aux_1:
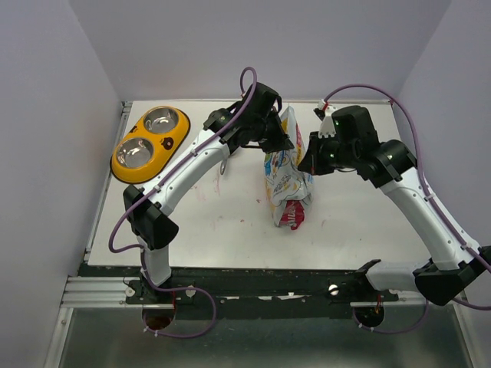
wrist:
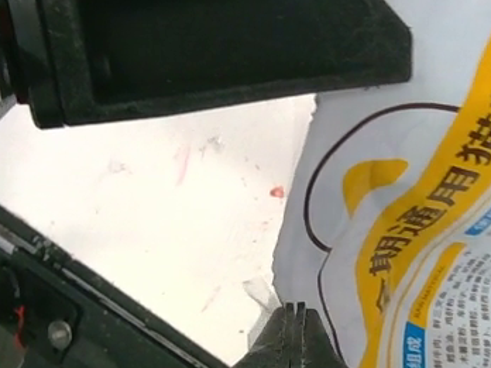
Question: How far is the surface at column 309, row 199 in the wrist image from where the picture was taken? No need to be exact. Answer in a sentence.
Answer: The surface at column 309, row 199 in the wrist image has a depth from the camera of 153 mm.

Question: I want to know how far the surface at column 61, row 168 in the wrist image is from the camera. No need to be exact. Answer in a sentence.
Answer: From the lens, the surface at column 61, row 168 in the wrist image is about 580 mm away.

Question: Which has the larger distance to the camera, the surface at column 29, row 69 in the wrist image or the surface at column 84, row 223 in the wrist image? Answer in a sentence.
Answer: Of the pair the surface at column 29, row 69 in the wrist image and the surface at column 84, row 223 in the wrist image, the one farther out is the surface at column 84, row 223 in the wrist image.

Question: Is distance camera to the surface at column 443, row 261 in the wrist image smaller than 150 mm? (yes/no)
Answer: No

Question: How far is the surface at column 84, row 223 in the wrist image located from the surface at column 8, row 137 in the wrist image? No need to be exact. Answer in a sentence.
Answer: The straight-line distance between the surface at column 84, row 223 in the wrist image and the surface at column 8, row 137 in the wrist image is 132 mm.

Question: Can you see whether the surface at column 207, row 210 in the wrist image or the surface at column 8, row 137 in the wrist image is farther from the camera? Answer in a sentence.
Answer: Seen from the camera, of the surface at column 207, row 210 in the wrist image and the surface at column 8, row 137 in the wrist image the further one is the surface at column 8, row 137 in the wrist image.

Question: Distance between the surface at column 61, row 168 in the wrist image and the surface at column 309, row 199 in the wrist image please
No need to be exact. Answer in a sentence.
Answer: Taking depth into account, the surface at column 61, row 168 in the wrist image and the surface at column 309, row 199 in the wrist image are 470 mm apart.

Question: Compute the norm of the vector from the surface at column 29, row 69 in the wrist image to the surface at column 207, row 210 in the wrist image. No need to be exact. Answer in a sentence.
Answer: The actual distance between the surface at column 29, row 69 in the wrist image and the surface at column 207, row 210 in the wrist image is close to 398 mm.

